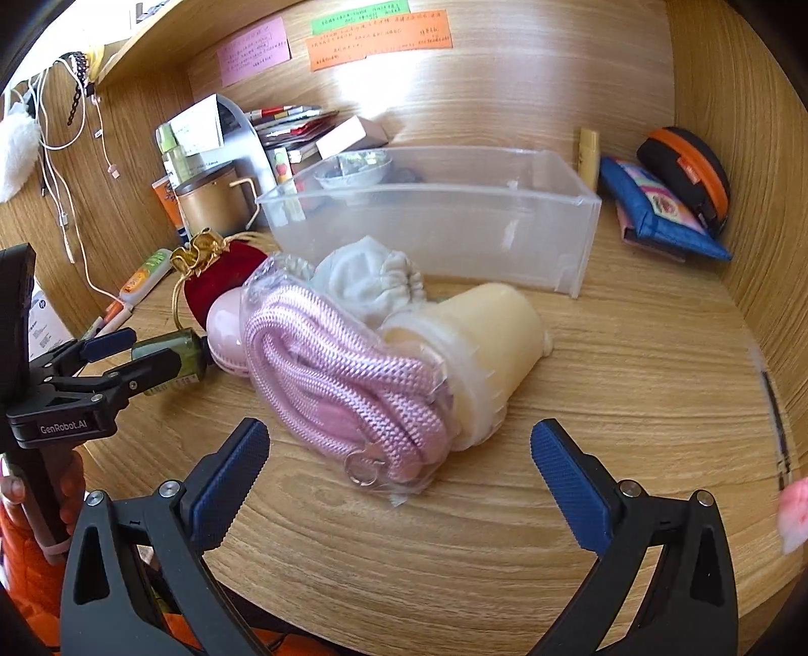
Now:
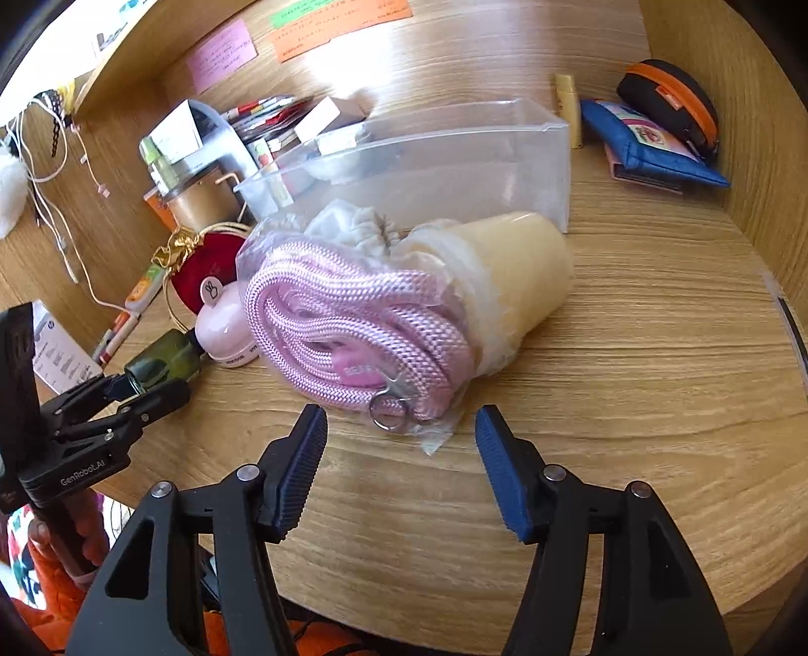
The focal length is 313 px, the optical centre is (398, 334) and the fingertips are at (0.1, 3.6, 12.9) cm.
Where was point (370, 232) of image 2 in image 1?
[398, 282]
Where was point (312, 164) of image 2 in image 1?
[332, 191]
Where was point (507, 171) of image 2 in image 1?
[531, 232]
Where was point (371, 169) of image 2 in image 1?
[388, 199]
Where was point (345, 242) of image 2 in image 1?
[368, 290]
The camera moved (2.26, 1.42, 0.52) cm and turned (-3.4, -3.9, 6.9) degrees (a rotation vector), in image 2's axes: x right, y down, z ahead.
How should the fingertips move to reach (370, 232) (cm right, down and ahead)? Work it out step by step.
In image 1: (398, 282)
Lens distortion: small
With the camera's turn undone = (398, 282) rotated by (3.4, 3.9, -6.9) degrees = (412, 262)
Parallax in x = 412 - 370 = 42 px
Pixels from centre = 412 - 398 = 14 px
Depth = (focal length × move right - pixels from centre × move ahead) / parallax = (313 × 2.26 - 14 × 0.52) / 42 = (707.38 - 7.28) / 42 = 700.1 / 42 = 16.7 cm
Right of the camera ≈ -1.6 cm
Down from the camera ≈ -5.7 cm
Offset = (right, down, depth) - fingertips = (-1.6, -5.7, 16.7) - (0.1, 3.6, 12.9) = (-1.7, -9.3, 3.8) cm
If I closed now, would that point be between the fingertips? no
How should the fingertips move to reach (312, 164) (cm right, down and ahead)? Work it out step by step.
In image 1: (332, 191)
Lens distortion: too large to triangulate
Depth by eye ≈ 19.0 cm
Right of the camera ≈ -6.0 cm
Down from the camera ≈ -12.0 cm
Offset = (right, down, depth) - fingertips = (-6.0, -12.0, 19.0) - (0.1, 3.6, 12.9) = (-6.1, -15.6, 6.1) cm
If I closed now, would that point be between the fingertips? no
